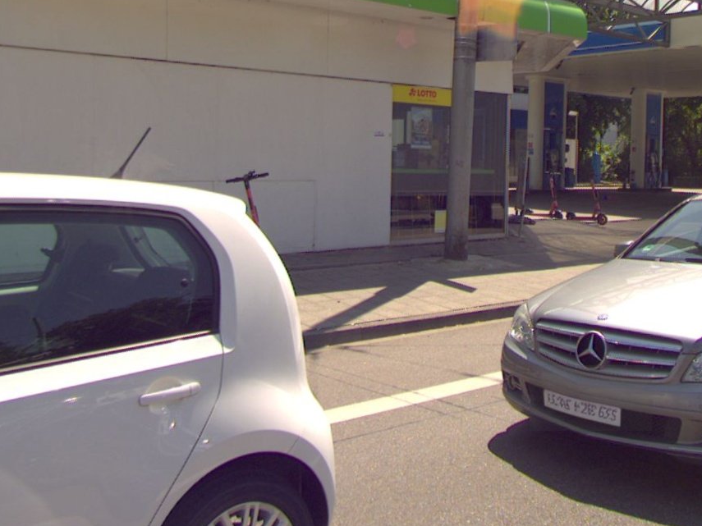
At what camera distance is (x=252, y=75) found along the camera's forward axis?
10.6 metres

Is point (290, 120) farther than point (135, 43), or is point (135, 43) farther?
point (290, 120)

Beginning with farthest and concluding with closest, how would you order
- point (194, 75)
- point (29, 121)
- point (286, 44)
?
point (286, 44) → point (194, 75) → point (29, 121)

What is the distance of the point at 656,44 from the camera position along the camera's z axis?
23.9 m

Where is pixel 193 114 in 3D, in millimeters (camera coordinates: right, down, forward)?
(-1980, -1800, 10135)

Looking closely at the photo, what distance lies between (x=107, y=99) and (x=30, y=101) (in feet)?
2.84

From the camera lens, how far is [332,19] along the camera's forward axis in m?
11.2

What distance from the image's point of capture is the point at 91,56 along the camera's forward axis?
924 cm

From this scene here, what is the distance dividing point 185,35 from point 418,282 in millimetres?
4081

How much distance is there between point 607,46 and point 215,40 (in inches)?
723

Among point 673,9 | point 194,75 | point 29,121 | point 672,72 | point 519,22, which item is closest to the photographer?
point 29,121

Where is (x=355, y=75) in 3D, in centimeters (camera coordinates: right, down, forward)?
(7, -261, 1158)

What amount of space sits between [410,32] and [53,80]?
547cm

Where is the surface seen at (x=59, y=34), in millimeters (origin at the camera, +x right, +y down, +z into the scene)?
(-3258, -2461, 8949)

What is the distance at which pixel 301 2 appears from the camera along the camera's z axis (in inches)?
426

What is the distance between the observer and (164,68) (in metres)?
9.81

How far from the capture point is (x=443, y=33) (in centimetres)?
1257

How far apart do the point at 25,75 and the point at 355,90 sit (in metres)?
4.63

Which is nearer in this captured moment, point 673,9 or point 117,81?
point 117,81

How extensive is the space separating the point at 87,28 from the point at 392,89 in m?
4.69

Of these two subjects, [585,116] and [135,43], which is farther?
[585,116]

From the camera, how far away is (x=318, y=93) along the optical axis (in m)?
11.3

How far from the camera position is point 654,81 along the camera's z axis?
116 feet
